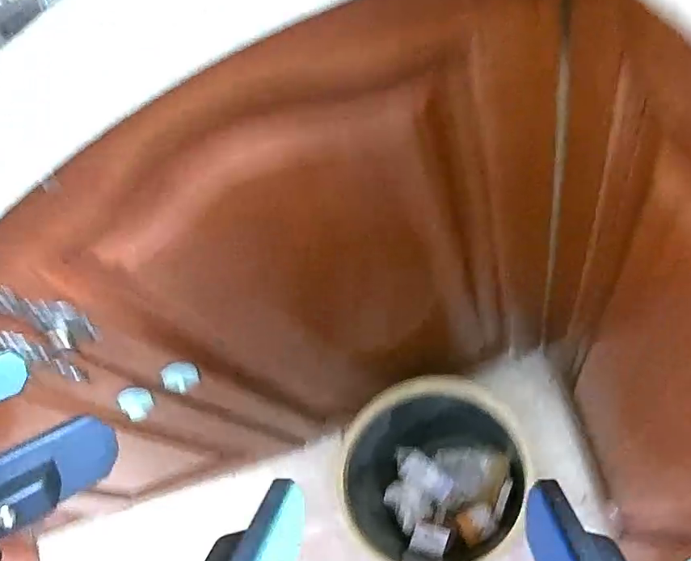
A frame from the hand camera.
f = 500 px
depth of the spot at column 280, row 443	76.5 centimetres
Distance (the spot at column 478, row 558, the spot at column 368, row 110)	48.3 centimetres
the spot at column 368, row 110 depth (from camera)	26.2 centimetres
point-to-point distance the spot at column 200, row 34–the spot at column 98, row 304	22.5 centimetres
